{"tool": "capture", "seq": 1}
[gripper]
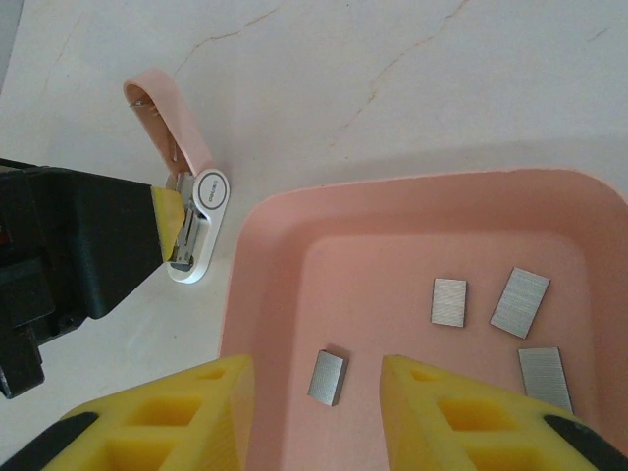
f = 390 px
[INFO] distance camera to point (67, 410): 9.8 inches.
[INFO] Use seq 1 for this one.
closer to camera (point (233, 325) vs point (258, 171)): Point (233, 325).
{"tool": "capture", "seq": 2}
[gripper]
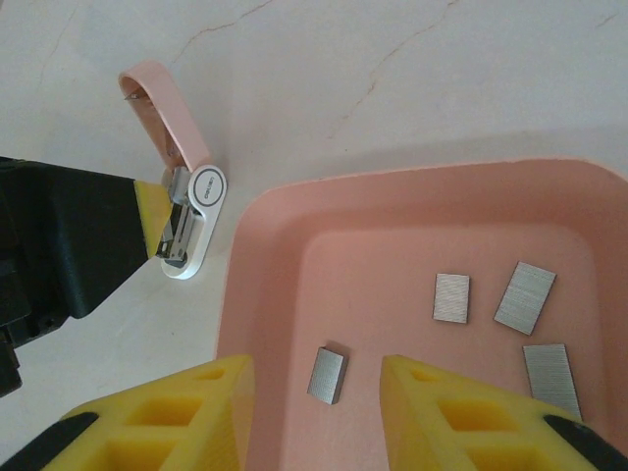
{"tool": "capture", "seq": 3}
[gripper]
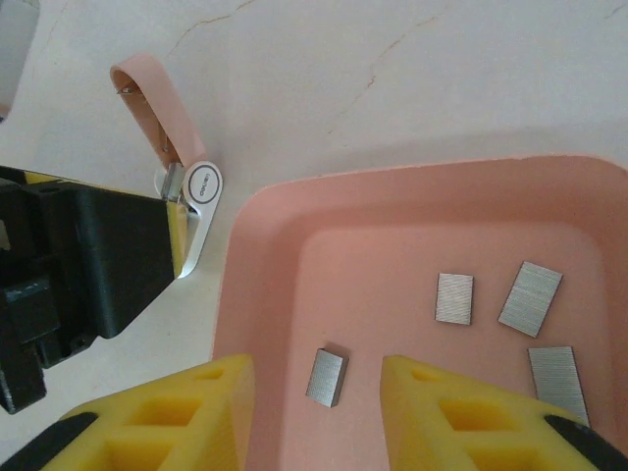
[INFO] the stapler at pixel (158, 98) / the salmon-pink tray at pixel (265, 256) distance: 3.7 inches.
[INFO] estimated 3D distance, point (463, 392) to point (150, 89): 7.0 inches.
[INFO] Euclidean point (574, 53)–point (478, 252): 3.3 inches.
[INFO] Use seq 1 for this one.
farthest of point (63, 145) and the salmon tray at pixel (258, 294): Point (63, 145).
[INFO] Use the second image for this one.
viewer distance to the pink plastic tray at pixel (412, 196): 5.3 inches.
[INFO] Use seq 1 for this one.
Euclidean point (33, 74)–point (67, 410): 14.6 inches.
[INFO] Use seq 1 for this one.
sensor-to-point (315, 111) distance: 8.4 inches.
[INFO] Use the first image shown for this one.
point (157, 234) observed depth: 6.7 inches.
